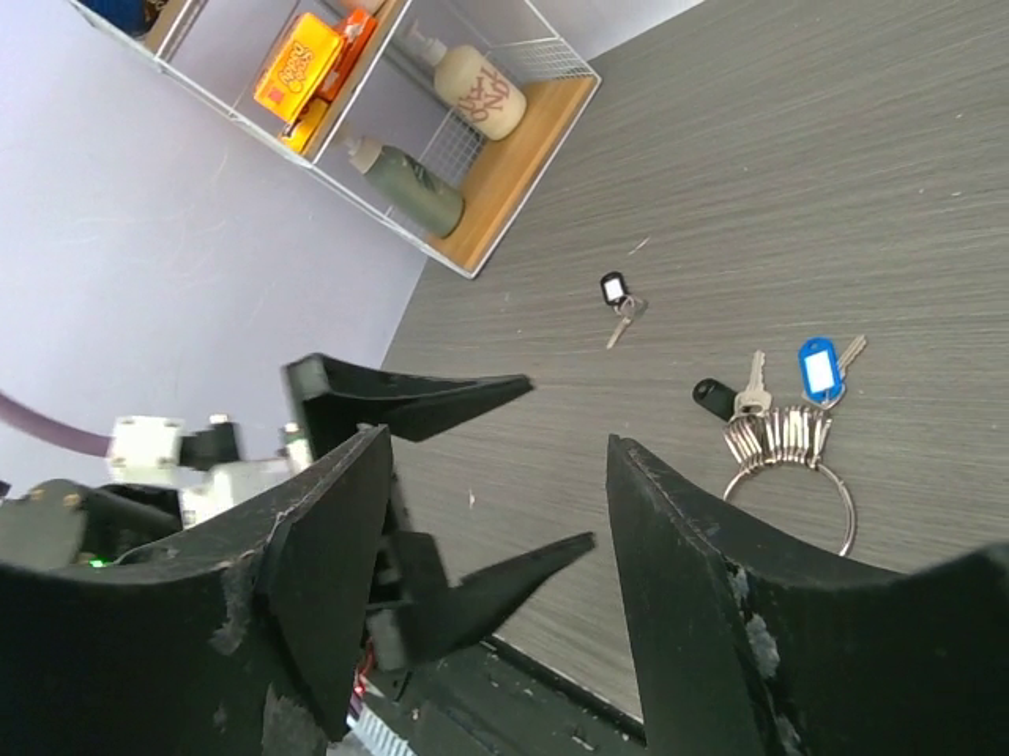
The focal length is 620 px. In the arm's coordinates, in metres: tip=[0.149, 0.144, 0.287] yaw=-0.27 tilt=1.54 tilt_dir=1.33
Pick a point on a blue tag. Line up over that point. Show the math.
Blue tag: pixel (817, 355)
Where the gripper would land: (908, 650)
Error right in the picture ~ 0.011 m (measured parallel to the ground, though from here the point appears left of the landing spot)
Error up in the picture ~ 0.178 m
Picture right, in the arm's axes = (cos(yaw), sin(yaw)) = (cos(-0.27), sin(-0.27)) = (0.964, -0.267)
Picture up, in the arm's axes = (-sin(yaw), cos(yaw)) = (0.267, 0.964)
Move = error right * picture right + error up * picture up = 0.011 * (0.964, -0.267) + 0.178 * (0.267, 0.964) = (0.058, 0.169) m
Target = tip + move = (0.149, 0.144) + (0.058, 0.169) = (0.207, 0.313) m
Distance to move = sqrt(0.058**2 + 0.169**2) = 0.179 m
Lined up before moving (within 0.02 m)? 0.179 >= 0.02, so no
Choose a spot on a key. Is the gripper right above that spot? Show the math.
Key: pixel (754, 400)
Where the gripper would land: (908, 650)
Error right in the picture ~ -0.037 m
Error up in the picture ~ 0.167 m
Picture right, in the arm's axes = (cos(yaw), sin(yaw)) = (cos(-0.27), sin(-0.27)) = (0.964, -0.267)
Picture up, in the arm's axes = (-sin(yaw), cos(yaw)) = (0.267, 0.964)
Move = error right * picture right + error up * picture up = -0.037 * (0.964, -0.267) + 0.167 * (0.267, 0.964) = (0.009, 0.171) m
Target = tip + move = (0.149, 0.144) + (0.009, 0.171) = (0.158, 0.315) m
Distance to move = sqrt(0.009**2 + 0.171**2) = 0.171 m
Lined up (within 0.02 m)? 0.171 >= 0.02, so no
